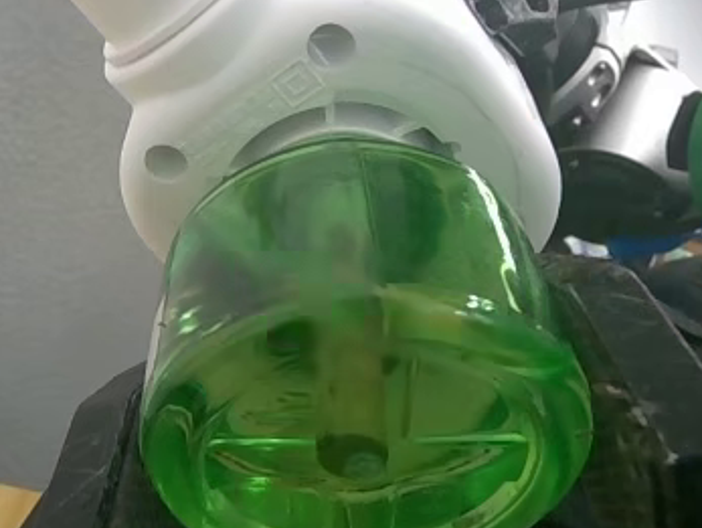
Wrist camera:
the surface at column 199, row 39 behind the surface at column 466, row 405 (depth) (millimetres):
20
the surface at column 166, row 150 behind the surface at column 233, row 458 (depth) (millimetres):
28
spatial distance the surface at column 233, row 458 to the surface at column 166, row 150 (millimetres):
45
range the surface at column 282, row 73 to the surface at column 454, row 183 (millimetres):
26
